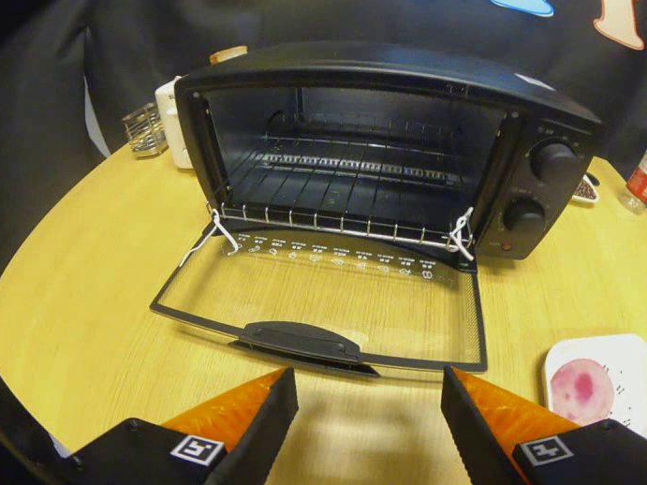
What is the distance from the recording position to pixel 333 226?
273 millimetres

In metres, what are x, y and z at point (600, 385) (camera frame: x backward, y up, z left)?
(-0.144, -0.145, -0.231)

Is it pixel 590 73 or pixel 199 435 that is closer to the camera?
pixel 199 435

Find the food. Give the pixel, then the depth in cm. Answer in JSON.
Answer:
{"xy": [581, 387], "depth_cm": 14.9}

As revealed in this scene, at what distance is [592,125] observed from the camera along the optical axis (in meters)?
0.127

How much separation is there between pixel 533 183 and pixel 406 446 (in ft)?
0.765

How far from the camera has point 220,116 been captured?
22.8 cm

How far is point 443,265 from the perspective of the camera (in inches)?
10.70

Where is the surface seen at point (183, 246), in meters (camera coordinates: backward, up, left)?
(-0.323, -0.004, 0.164)

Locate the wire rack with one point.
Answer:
(341, 223)

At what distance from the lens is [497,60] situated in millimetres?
429

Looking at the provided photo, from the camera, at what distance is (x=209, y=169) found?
0.248 m

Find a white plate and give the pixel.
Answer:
(630, 376)

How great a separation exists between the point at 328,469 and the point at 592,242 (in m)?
0.430

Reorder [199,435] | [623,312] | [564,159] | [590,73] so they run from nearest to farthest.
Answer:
[199,435] → [564,159] → [623,312] → [590,73]

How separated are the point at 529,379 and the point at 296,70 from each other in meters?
0.309

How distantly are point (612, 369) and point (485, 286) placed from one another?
0.566 ft

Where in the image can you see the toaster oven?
(378, 152)

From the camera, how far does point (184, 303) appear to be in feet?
0.850

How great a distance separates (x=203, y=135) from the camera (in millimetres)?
221

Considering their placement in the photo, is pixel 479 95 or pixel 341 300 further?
pixel 341 300
